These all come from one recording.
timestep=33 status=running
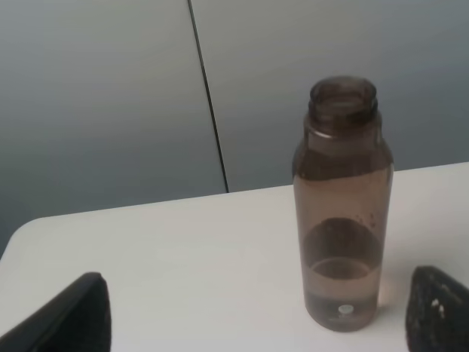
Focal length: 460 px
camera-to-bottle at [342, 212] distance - 294 millimeters
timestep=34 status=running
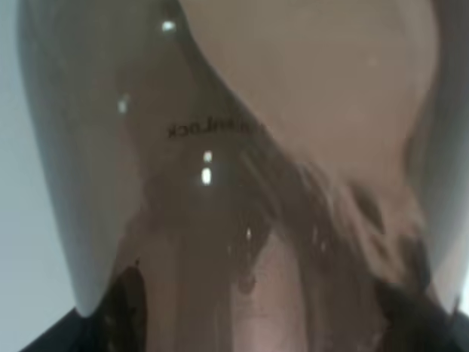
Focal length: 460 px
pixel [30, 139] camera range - 282 millimeters
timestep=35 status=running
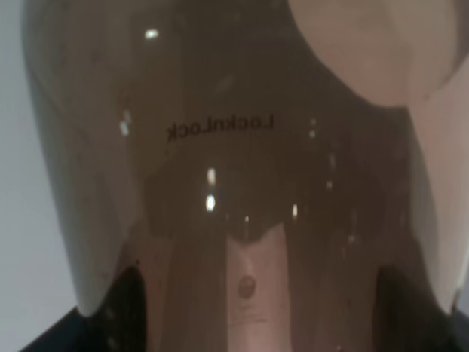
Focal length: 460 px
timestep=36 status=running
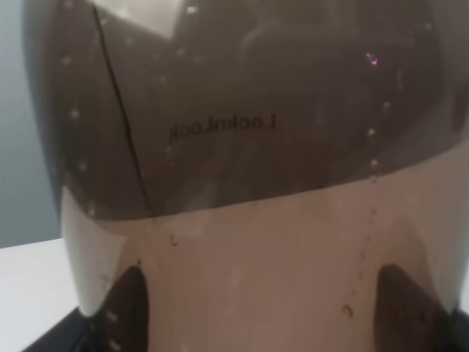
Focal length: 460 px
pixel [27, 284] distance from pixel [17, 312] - 20 millimeters
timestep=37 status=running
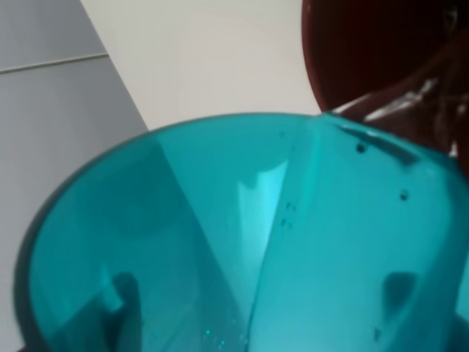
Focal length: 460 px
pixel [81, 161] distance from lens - 519 millimeters
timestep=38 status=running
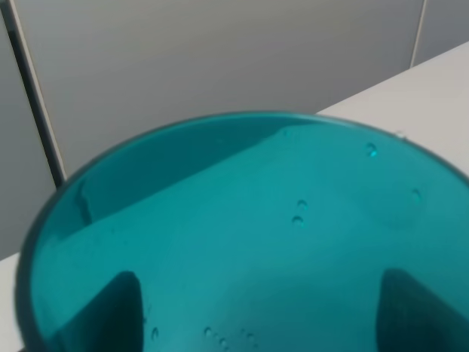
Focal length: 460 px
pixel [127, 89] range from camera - 365 millimeters
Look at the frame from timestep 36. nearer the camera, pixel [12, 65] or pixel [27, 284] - pixel [27, 284]
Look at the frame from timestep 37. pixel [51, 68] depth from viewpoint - 529 millimeters
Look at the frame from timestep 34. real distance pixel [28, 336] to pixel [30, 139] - 123 millimeters
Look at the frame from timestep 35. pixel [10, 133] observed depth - 289 millimeters
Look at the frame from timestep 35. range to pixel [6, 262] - 297 millimeters
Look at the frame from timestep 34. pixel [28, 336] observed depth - 291 millimeters
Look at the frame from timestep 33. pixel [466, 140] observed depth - 670 millimeters
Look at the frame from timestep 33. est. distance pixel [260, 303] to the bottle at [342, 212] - 148 millimeters
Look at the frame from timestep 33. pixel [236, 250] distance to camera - 456 millimeters
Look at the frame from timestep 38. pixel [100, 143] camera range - 377 millimeters
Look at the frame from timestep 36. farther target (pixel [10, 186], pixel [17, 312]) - pixel [10, 186]
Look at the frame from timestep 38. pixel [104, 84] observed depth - 353 millimeters
